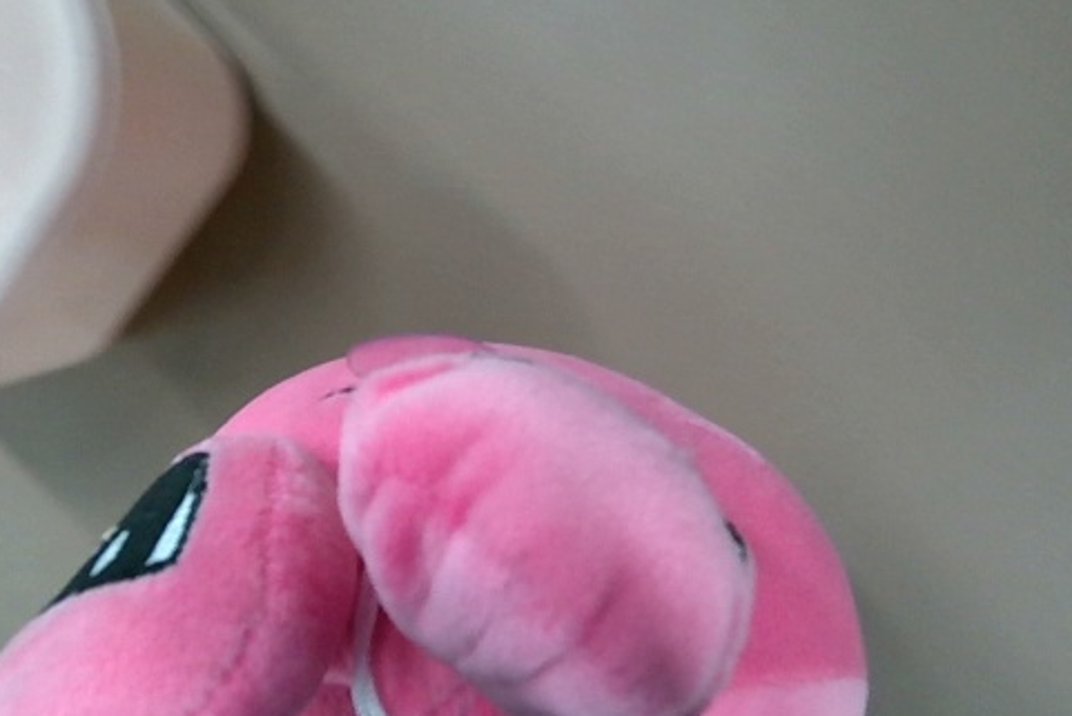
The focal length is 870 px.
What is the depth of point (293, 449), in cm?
13.8
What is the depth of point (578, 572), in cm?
11.3
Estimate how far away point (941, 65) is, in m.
0.33
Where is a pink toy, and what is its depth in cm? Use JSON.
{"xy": [451, 547], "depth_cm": 11.6}
